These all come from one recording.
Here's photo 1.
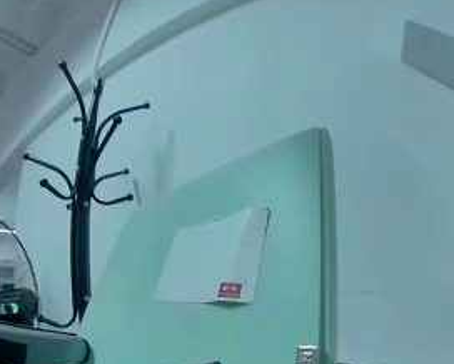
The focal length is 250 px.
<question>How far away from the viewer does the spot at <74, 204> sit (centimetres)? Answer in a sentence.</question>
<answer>I'd say 65.6 centimetres.</answer>
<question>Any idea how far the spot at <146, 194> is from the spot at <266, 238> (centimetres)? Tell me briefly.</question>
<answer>Just about 79.7 centimetres.</answer>
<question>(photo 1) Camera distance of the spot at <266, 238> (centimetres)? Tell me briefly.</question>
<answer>12.2 centimetres.</answer>
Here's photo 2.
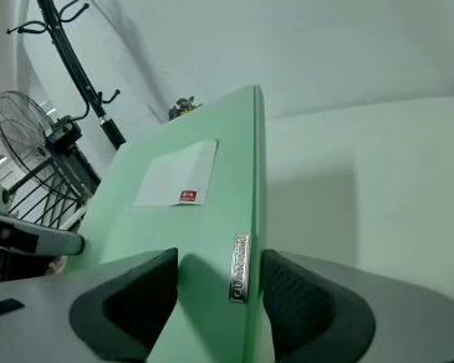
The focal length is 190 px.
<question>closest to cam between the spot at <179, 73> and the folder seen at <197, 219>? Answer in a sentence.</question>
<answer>I'd say the folder seen at <197, 219>.</answer>
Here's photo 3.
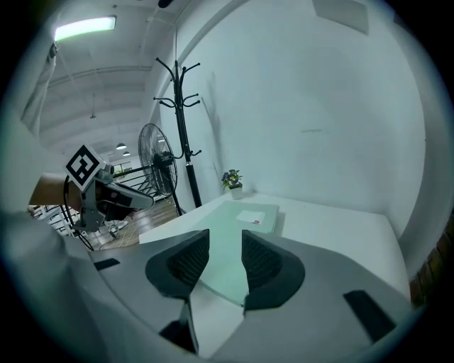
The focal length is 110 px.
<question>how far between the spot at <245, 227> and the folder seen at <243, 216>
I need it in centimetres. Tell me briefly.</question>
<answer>About 5.1 centimetres apart.</answer>
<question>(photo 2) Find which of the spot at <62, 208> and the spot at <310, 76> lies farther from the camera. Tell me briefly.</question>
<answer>Farther: the spot at <62, 208></answer>
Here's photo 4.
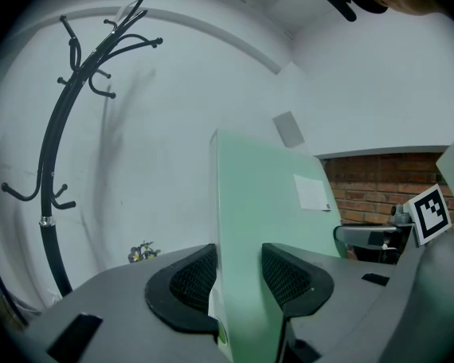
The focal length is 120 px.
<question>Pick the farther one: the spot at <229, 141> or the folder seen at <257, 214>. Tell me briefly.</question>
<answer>Looks like the spot at <229, 141>.</answer>
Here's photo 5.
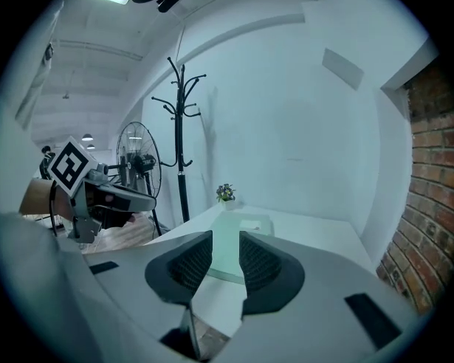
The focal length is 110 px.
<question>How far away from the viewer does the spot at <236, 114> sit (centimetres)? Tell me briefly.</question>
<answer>Roughly 65.0 centimetres from the viewpoint.</answer>
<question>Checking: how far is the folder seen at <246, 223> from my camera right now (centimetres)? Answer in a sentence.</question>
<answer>It's about 44.8 centimetres away.</answer>
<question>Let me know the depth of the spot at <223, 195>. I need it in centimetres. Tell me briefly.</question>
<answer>Around 62.0 centimetres.</answer>
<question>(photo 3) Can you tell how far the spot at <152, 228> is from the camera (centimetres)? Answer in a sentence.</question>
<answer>Its depth is about 169.6 centimetres.</answer>
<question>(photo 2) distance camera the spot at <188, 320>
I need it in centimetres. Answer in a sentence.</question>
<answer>I'd estimate 9.3 centimetres.</answer>
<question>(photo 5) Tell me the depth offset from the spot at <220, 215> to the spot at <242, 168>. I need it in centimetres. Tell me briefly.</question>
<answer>Around 17.3 centimetres deeper.</answer>
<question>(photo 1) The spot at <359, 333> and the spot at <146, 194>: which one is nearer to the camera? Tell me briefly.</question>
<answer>The spot at <359, 333>.</answer>
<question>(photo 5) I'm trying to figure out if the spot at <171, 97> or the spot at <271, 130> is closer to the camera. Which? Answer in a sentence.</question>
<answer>The spot at <271, 130> is in front.</answer>
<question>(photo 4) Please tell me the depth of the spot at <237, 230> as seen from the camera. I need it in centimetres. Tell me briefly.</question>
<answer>Depth: 10.2 centimetres.</answer>
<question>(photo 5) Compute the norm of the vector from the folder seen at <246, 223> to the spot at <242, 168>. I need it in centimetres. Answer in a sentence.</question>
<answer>It comes to 36.0 centimetres.</answer>
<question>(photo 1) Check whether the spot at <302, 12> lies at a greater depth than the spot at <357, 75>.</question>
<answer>yes</answer>
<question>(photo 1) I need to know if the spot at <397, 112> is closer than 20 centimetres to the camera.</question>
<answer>no</answer>
